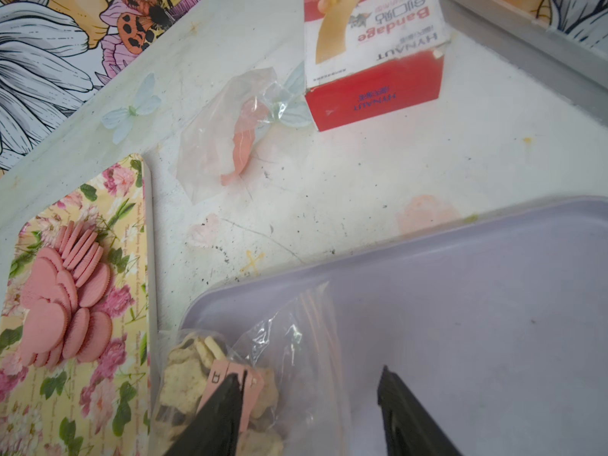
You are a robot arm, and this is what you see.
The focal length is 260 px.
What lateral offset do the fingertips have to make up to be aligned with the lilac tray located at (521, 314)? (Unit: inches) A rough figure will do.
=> Right by 5 inches.
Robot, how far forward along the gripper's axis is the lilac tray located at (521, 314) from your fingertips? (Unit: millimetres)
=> 51 millimetres.
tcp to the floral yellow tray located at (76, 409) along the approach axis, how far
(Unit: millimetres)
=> 76 millimetres.
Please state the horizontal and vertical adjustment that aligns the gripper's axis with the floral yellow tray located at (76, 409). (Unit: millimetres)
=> Left by 212 millimetres, then down by 142 millimetres.
